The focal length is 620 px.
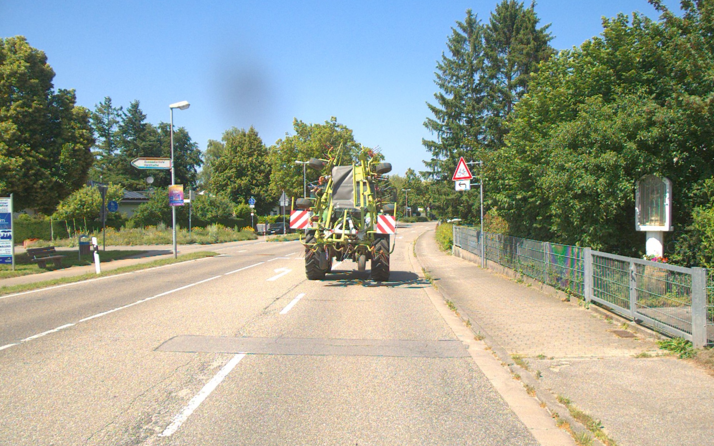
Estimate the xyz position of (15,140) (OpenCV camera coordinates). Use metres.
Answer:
(-14.18, -3.28, 25.73)

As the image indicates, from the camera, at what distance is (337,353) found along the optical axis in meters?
7.40

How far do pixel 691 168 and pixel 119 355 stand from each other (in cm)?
979

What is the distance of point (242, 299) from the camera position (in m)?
12.8

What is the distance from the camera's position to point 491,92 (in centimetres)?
5202

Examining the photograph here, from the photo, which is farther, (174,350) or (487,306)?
(487,306)

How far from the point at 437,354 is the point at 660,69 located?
727 centimetres

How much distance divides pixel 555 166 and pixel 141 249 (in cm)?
3036

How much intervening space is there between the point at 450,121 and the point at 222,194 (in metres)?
31.1

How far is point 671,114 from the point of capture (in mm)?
10375

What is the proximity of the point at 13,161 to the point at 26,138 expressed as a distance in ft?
6.70

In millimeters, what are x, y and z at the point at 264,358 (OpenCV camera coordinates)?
(-1077, 1493, 7169)

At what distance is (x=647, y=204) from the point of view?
11.0 meters

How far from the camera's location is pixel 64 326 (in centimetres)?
932

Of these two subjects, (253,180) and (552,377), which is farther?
(253,180)

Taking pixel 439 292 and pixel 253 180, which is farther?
pixel 253 180

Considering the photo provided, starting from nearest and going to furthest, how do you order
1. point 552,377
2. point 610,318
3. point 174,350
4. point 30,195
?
point 552,377
point 174,350
point 610,318
point 30,195

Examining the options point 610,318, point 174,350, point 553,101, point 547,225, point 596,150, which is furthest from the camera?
point 547,225

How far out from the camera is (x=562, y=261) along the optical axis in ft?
42.9

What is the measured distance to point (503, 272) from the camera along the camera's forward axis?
58.4ft

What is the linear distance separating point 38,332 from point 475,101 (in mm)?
49104

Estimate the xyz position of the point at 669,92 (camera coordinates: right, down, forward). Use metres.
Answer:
(5.79, -2.30, 11.45)

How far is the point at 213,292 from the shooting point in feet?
45.8
